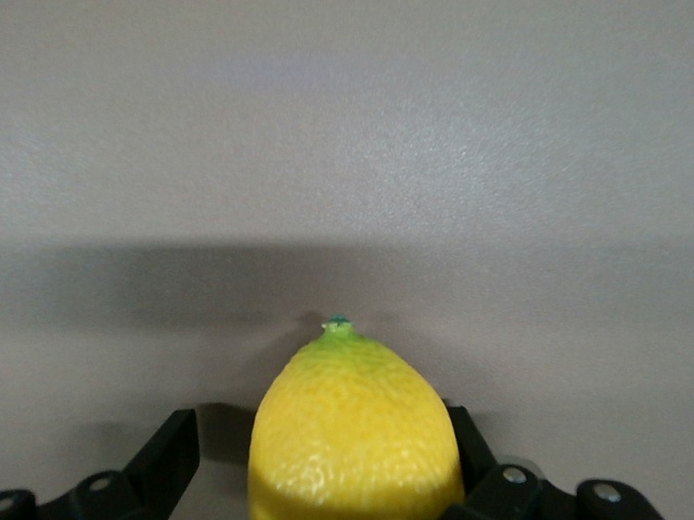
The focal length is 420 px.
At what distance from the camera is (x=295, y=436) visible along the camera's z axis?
0.100 meters

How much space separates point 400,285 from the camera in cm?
14.6

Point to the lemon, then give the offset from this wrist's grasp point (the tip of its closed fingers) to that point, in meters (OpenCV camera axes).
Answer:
(354,417), offset (0.012, -0.023, -0.064)

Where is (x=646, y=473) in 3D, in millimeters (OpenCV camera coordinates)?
(109, 78, 152)

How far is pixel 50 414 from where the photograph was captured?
0.485 feet

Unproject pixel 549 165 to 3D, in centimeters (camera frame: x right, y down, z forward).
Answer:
(6.9, -3.3, 14.4)

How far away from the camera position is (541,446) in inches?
5.95

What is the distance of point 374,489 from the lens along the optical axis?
93 millimetres

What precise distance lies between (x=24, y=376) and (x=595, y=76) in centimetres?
22.4

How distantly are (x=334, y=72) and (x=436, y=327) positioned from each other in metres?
0.094

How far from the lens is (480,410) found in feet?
0.491

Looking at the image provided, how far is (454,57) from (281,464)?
134 millimetres

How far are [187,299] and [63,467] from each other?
0.252 feet

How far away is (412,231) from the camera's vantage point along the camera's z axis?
145 millimetres

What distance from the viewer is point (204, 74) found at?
0.140m
